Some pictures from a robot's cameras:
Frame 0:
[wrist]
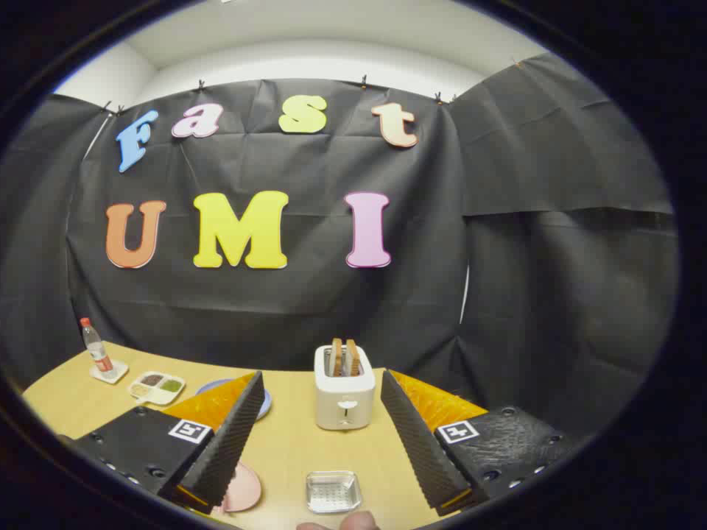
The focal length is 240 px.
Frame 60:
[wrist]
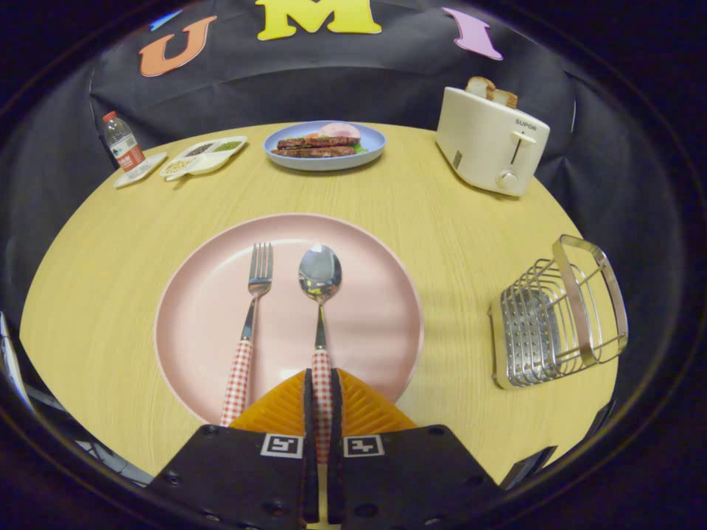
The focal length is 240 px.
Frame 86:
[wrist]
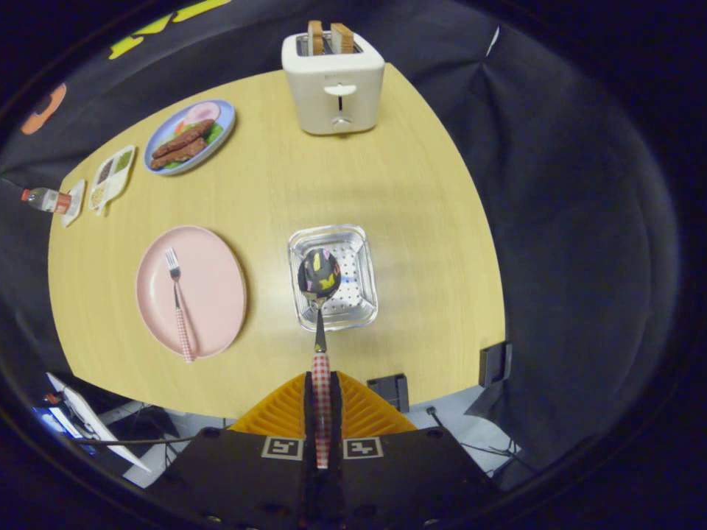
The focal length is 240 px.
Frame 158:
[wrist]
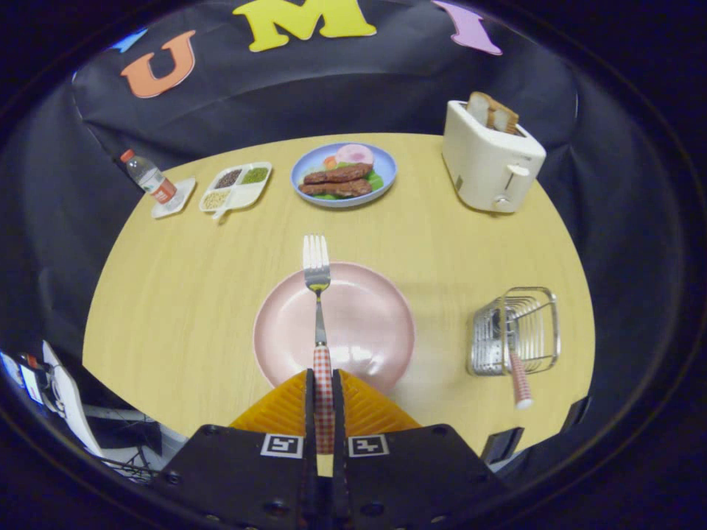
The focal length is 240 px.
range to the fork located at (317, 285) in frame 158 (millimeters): 179
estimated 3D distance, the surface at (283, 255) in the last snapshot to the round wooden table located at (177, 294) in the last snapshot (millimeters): 213
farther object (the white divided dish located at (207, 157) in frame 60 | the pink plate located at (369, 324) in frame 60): white divided dish
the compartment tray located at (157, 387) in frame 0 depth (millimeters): 375
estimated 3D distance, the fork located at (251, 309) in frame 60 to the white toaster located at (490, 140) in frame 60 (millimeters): 355
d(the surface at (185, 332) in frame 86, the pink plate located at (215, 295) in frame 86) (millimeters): 83
